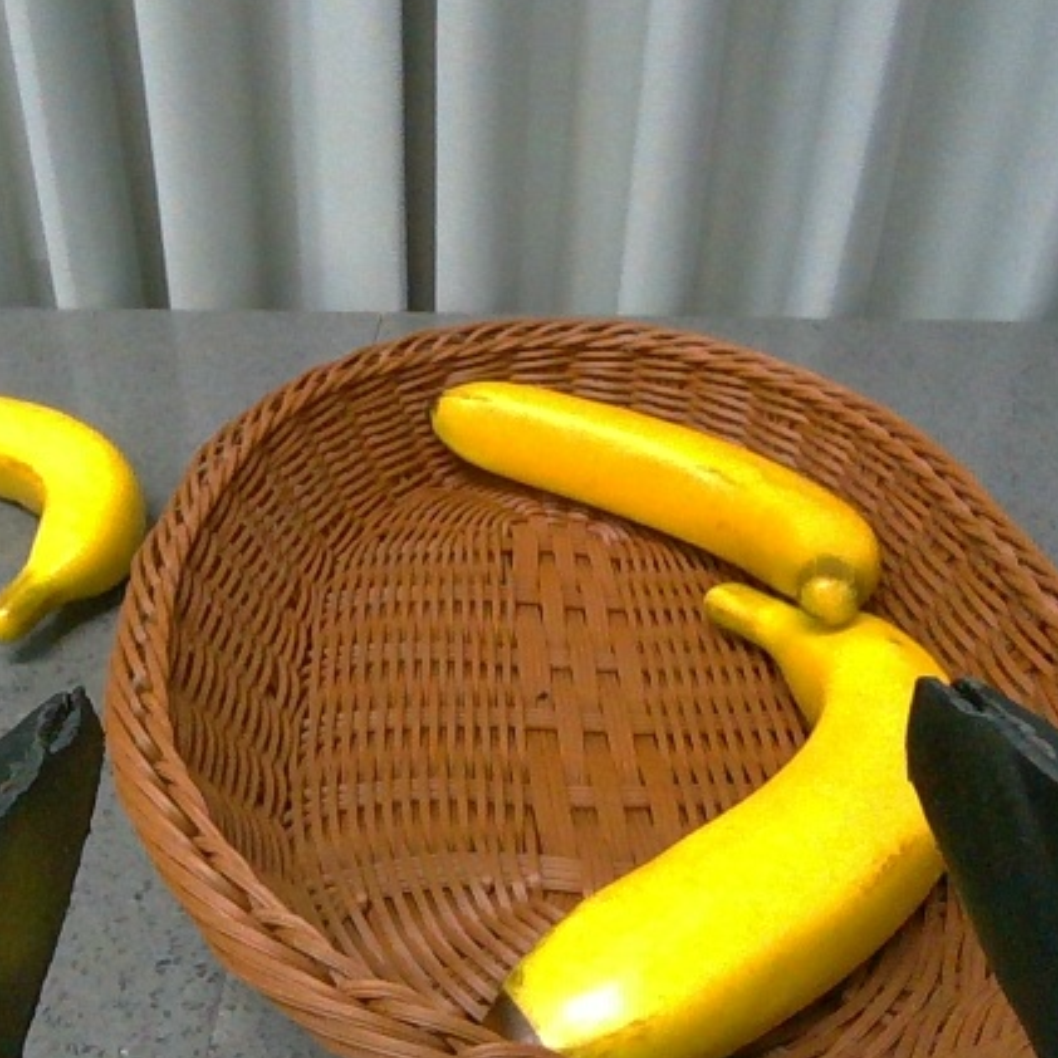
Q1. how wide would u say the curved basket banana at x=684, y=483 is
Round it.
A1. 4 cm

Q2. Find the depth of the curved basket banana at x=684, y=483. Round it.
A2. 36 cm

